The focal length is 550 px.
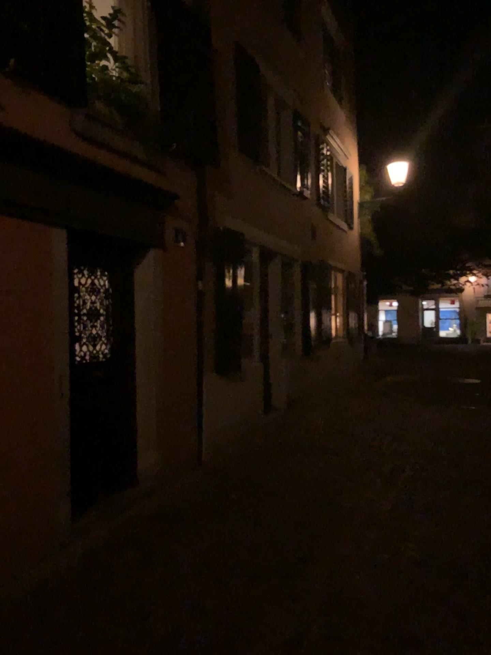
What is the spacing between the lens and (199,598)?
2.95 meters

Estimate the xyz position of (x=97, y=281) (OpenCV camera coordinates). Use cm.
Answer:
(-112, -30, 419)

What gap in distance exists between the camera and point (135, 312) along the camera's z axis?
14.8 feet

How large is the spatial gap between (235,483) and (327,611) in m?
2.00

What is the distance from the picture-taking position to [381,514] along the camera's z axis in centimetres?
401

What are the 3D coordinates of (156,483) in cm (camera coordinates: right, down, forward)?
(-75, 138, 466)

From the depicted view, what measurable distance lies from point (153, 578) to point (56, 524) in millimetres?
753

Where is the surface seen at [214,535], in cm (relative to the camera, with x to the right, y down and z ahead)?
(-20, 145, 373)

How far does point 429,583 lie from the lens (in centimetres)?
301

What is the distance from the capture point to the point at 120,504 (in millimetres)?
4184

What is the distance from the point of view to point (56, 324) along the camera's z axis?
137 inches

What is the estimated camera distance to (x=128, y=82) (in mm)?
4109

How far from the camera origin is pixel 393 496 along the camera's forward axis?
4359mm

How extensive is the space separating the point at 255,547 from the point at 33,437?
5.11 feet

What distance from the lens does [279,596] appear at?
9.72 ft

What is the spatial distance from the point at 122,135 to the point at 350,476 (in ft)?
11.3
